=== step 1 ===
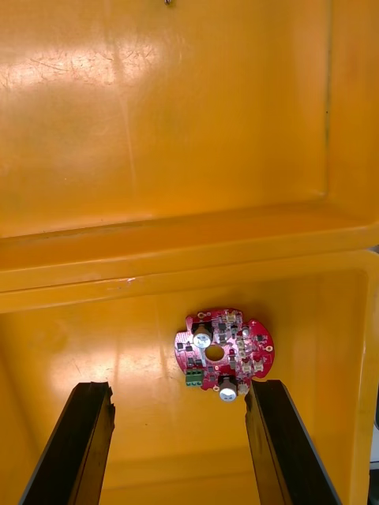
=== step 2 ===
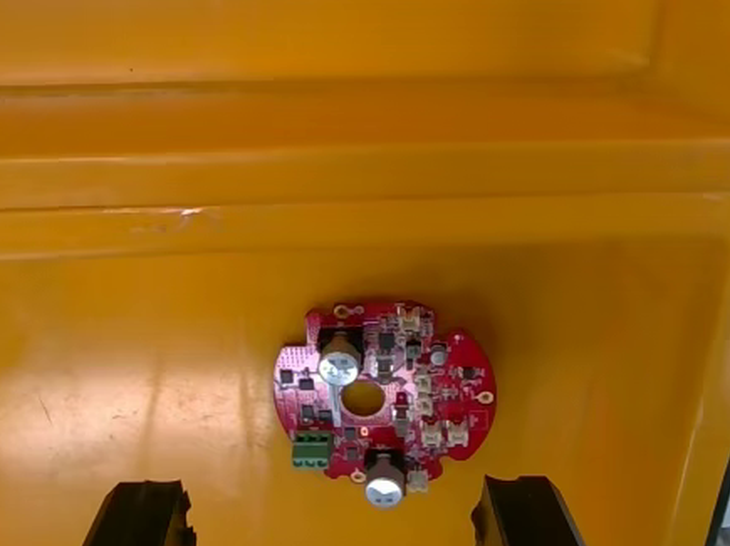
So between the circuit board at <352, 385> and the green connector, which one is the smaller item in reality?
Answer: The green connector
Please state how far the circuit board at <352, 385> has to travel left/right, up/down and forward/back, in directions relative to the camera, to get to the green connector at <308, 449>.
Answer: 1 in to the left, 1 in down, 0 in back
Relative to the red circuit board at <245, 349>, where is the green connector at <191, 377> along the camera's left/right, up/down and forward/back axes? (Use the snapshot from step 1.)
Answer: 2 in to the left, 1 in down, 0 in forward
